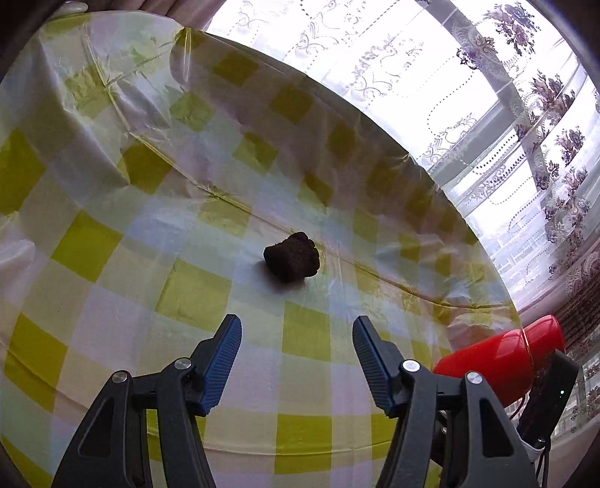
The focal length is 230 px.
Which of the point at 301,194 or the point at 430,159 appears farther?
the point at 430,159

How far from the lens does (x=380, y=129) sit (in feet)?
1.198

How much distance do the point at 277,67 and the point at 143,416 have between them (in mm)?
437

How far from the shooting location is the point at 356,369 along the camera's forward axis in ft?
0.742

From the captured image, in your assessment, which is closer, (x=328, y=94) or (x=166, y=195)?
(x=166, y=195)

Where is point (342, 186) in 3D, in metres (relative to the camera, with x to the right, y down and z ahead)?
(0.082, -0.127, 0.390)

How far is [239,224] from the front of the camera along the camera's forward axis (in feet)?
0.843

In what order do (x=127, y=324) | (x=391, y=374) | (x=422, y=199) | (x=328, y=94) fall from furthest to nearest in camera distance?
1. (x=422, y=199)
2. (x=328, y=94)
3. (x=127, y=324)
4. (x=391, y=374)

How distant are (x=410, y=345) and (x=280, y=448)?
10.01 inches

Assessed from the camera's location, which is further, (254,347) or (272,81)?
(272,81)

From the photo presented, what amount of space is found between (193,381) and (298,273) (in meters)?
0.174

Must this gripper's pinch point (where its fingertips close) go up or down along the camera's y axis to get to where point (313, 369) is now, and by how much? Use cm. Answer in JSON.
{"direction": "down", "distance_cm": 7.0}

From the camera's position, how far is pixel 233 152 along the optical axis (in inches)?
11.29

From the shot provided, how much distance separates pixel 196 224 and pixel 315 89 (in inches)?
11.72

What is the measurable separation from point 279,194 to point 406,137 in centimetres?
38.2

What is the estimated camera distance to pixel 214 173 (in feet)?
0.868

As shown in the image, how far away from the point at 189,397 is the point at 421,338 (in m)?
0.382

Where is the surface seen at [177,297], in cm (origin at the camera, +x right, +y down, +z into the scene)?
(-9.7, 3.2, 17.0)

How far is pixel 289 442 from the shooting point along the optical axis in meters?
0.145

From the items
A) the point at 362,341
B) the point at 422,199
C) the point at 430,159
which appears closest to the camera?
the point at 362,341

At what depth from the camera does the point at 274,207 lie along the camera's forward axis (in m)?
0.305

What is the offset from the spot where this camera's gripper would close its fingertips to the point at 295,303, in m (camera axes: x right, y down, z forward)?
(0.000, 0.012, 0.106)

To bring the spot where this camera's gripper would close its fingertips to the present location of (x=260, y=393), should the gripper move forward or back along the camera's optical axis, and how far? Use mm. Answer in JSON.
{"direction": "forward", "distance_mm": 31}

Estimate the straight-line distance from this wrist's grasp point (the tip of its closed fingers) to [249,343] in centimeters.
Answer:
7.5

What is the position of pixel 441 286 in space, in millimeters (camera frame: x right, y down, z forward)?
(323, 61, 436)

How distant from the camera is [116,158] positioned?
6.57 inches

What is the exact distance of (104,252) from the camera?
0.482 feet
